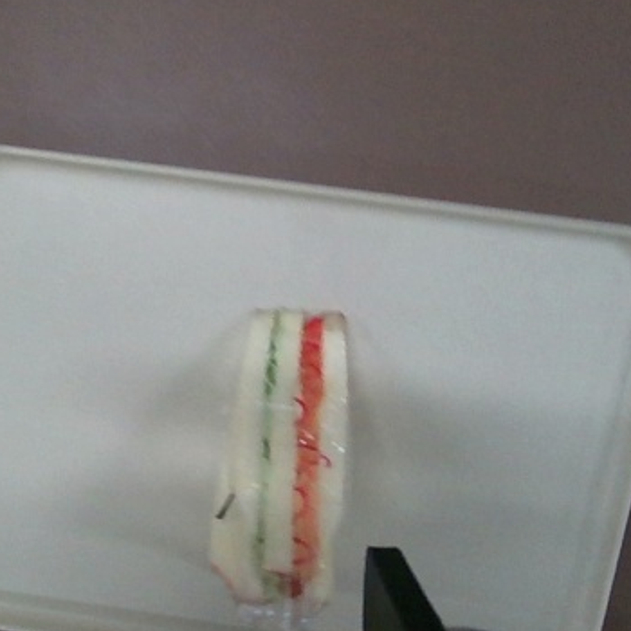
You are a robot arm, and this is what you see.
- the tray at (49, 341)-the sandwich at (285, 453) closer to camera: The sandwich
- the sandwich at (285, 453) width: 5.6 cm
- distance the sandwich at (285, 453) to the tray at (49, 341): 14.2 cm
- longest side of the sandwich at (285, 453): 14.5 cm
